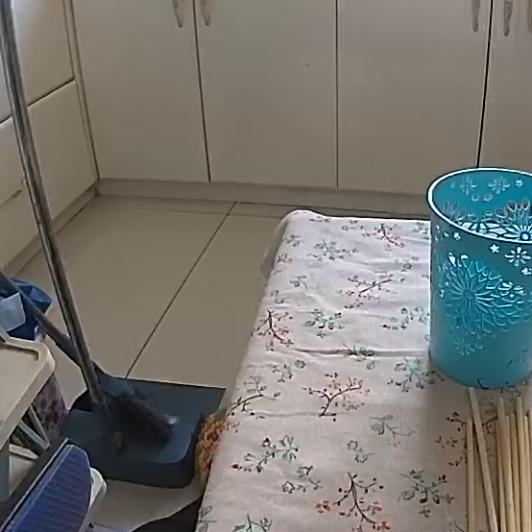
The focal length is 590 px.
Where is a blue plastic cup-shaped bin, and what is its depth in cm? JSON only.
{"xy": [474, 314], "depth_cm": 45.5}
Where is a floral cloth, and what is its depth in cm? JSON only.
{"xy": [330, 531], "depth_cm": 38.0}
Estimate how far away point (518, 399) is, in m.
0.48
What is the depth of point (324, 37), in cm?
137.3
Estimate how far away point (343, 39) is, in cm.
136.5
